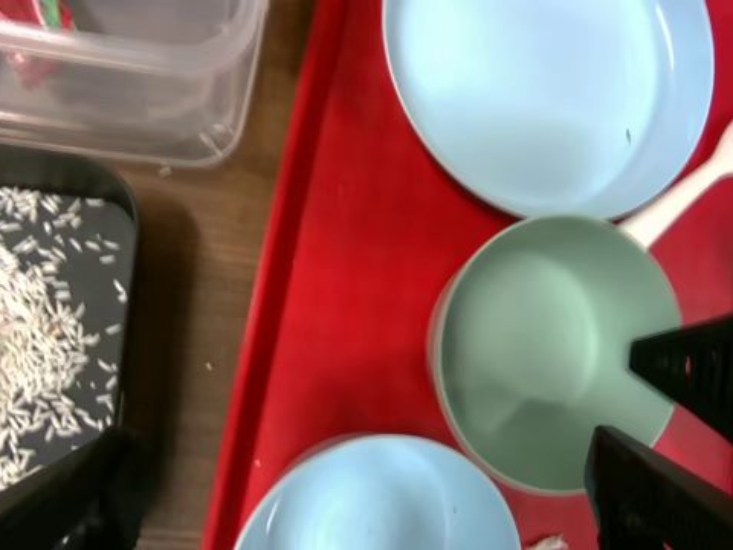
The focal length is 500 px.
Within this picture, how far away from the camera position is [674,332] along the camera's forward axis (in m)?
0.210

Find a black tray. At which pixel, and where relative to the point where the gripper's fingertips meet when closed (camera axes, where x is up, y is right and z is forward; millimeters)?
(3, 306), offset (21, -151, 110)

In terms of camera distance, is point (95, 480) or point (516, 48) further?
point (516, 48)

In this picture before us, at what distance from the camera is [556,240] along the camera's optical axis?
9.39 inches

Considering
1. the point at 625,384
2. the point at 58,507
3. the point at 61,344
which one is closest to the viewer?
the point at 58,507

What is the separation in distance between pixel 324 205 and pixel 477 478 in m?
0.140

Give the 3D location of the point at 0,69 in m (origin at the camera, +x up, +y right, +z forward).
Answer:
(0.070, -0.124, 0.167)

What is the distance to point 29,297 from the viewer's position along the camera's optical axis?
0.684ft

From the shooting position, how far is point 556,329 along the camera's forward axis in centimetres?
26.1

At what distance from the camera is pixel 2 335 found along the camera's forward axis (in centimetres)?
20.5

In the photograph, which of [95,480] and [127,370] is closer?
[95,480]

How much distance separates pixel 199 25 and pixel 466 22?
13.2 cm

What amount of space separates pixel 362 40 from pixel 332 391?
0.173 meters

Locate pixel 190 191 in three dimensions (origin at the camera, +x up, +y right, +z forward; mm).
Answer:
(38, -81, 227)

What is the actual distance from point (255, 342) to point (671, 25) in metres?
0.281

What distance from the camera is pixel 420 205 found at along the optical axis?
24.9 cm

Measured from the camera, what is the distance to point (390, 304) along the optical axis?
0.243 metres

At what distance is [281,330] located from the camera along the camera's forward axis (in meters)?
0.231
